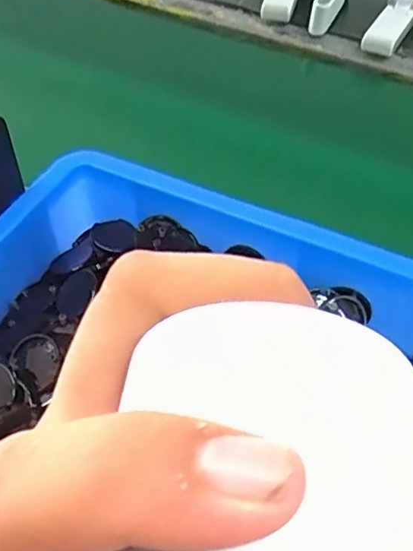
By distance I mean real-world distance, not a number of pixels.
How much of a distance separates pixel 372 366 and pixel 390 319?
13.08 inches

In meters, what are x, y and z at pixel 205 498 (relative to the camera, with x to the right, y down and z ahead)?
(0.000, 0.027, 0.068)

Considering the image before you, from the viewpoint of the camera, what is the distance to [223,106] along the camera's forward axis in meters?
0.776

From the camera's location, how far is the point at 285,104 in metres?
0.775

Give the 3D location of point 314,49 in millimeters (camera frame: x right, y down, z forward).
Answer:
(142, -296, 789)

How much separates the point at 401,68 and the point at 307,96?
11.9 centimetres

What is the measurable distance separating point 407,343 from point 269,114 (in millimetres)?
443

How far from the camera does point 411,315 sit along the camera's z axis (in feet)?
1.338

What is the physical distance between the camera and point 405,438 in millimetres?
102

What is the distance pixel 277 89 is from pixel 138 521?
77.0 centimetres

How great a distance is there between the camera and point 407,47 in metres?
0.769

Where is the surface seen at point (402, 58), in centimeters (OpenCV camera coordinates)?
(24.7, -27.3, 76.0)

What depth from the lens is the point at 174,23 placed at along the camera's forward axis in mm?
837

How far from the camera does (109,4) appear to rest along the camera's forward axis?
35.23 inches

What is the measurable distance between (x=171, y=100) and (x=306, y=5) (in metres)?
0.236

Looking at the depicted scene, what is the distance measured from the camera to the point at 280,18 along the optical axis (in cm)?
81.9

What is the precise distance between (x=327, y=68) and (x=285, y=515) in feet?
2.577

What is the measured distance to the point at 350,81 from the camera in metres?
0.772
